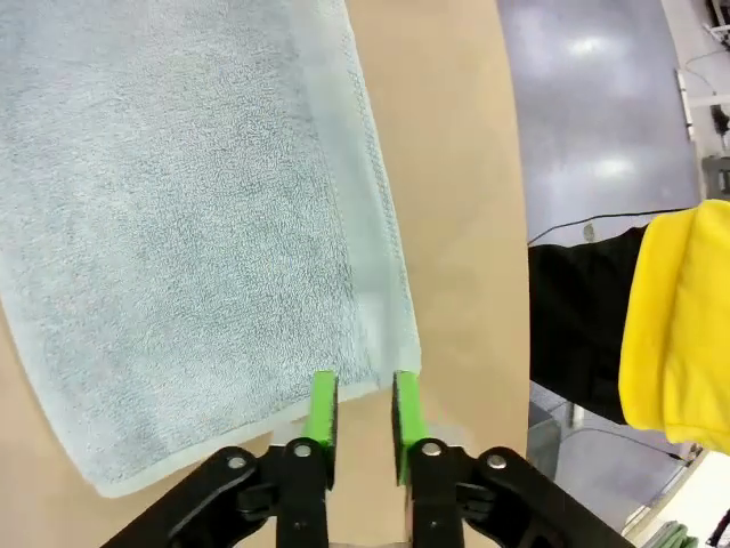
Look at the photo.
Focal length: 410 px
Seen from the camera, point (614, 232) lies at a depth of 1651 millimeters.
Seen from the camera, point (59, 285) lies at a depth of 136 millimeters.
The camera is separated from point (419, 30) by 192 millimeters.
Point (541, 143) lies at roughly 1407 millimeters from the camera.
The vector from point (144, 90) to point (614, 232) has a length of 1949 millimeters.
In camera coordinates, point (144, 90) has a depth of 143 millimeters.
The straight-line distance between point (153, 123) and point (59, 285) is 77 millimeters.
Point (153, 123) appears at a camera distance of 147 millimeters.
